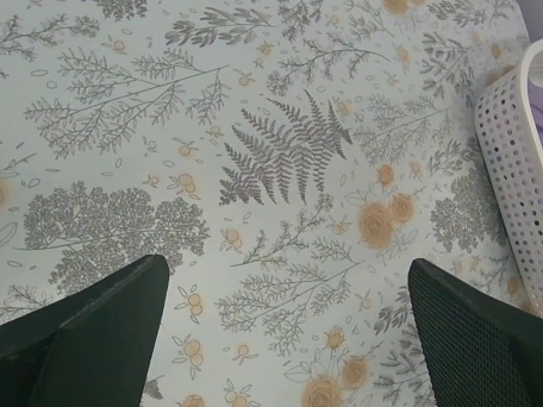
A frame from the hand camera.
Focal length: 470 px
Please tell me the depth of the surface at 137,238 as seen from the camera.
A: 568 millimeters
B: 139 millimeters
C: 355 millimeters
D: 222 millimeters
C
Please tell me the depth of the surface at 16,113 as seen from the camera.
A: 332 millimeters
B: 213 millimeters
A
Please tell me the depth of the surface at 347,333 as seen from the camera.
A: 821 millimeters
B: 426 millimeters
B
